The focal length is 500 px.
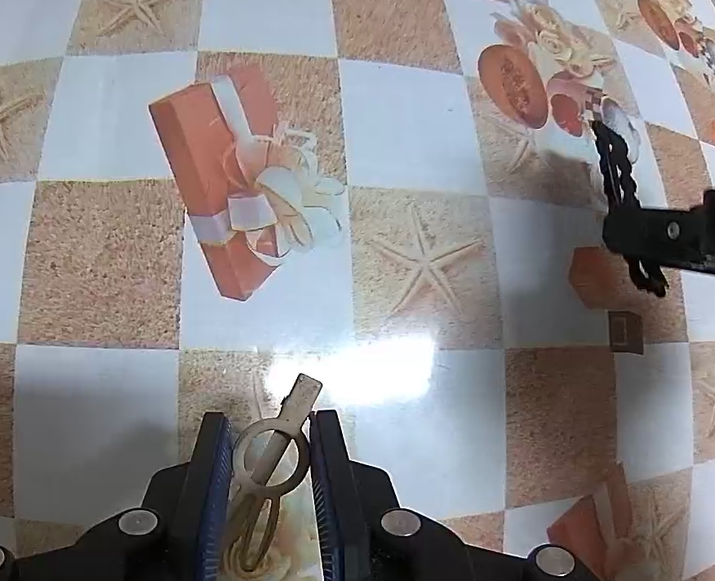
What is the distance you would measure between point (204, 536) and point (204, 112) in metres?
0.173

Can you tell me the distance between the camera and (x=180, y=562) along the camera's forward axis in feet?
0.211

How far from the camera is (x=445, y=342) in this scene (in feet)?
0.646

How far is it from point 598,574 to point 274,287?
0.660 feet

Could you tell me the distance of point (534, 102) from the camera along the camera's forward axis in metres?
0.241

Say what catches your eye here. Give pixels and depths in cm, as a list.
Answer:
- beige metal hair clip (270, 454): 12.6 cm

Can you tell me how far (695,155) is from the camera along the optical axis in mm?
273

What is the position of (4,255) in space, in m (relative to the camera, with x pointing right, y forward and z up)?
(-0.135, 0.159, 0.014)

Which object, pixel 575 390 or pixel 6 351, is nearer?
pixel 6 351

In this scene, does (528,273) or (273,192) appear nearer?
(273,192)

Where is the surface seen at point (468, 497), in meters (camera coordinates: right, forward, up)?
(0.046, 0.185, -0.081)

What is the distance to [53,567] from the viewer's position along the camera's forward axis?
5.8 centimetres

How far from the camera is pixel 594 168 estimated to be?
241 millimetres

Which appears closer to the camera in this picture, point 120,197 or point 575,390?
point 120,197

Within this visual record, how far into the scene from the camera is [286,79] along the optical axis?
8.17 inches

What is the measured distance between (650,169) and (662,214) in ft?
0.400

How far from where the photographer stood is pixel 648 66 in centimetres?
28.3
